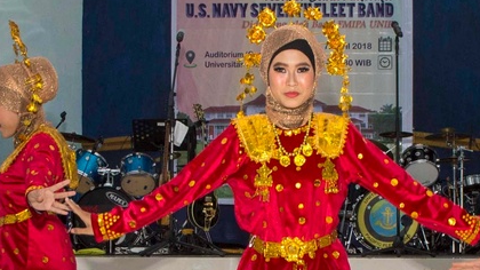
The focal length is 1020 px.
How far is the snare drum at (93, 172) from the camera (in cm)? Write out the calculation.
Endpoints: (83, 149), (83, 194)
True size ≈ 38.5 cm
Size in pixels = 194 − 149 = 45 px
Distance from the camera = focal length × true size / size in pixels = 1020 × 38.5 / 45 = 872.7 cm
